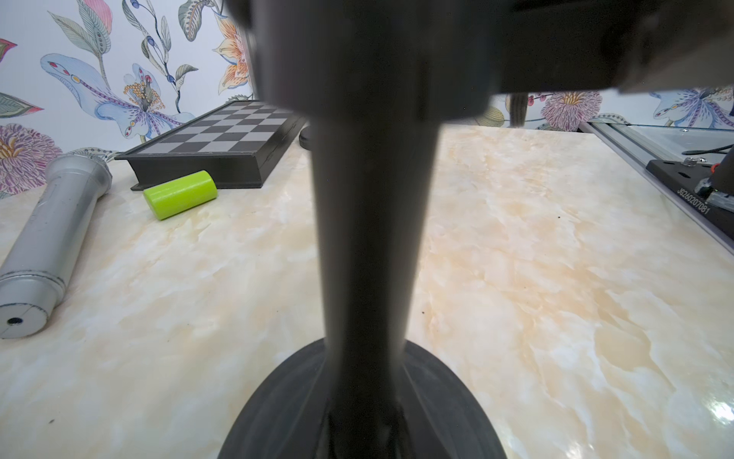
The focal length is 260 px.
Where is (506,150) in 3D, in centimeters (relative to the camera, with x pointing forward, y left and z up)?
(39.0, -21.6, 10.4)

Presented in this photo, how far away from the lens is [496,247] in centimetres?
21.5

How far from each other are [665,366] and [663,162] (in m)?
0.31

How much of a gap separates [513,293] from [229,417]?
0.593 ft

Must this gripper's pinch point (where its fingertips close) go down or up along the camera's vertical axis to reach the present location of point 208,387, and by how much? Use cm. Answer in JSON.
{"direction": "down", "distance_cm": 2.9}

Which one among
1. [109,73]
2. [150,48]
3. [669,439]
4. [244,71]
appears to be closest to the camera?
[669,439]

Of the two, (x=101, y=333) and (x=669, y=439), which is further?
(x=101, y=333)

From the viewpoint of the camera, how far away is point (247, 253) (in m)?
0.22

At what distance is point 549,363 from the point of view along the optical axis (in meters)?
0.14

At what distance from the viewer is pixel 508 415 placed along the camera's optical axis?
120 millimetres

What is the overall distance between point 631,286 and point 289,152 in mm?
403

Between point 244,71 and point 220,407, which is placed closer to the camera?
point 220,407

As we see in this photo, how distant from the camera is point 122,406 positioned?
5.01 inches

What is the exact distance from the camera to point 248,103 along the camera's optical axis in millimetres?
527

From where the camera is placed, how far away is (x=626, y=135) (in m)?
0.42

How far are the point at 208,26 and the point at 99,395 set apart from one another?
0.66 m

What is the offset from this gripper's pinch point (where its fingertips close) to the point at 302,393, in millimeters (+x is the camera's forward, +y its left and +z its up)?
(15, 26, -18)

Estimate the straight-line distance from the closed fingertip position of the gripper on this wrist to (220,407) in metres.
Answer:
0.08

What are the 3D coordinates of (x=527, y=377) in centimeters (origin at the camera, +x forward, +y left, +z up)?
(13.3, -8.5, -7.5)

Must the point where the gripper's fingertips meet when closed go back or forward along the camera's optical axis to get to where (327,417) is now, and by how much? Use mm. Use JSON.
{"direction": "back", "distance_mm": 28}

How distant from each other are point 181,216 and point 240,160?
0.08 metres

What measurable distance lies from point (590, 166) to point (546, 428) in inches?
13.53

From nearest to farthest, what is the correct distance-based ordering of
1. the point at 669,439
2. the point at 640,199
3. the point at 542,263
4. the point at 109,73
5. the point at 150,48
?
the point at 669,439
the point at 542,263
the point at 640,199
the point at 109,73
the point at 150,48

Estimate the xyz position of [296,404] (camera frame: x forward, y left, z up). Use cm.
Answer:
(10.6, 2.8, -7.0)

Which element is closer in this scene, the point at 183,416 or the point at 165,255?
the point at 183,416

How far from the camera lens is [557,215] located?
24.9 cm

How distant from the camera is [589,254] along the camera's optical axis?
205mm
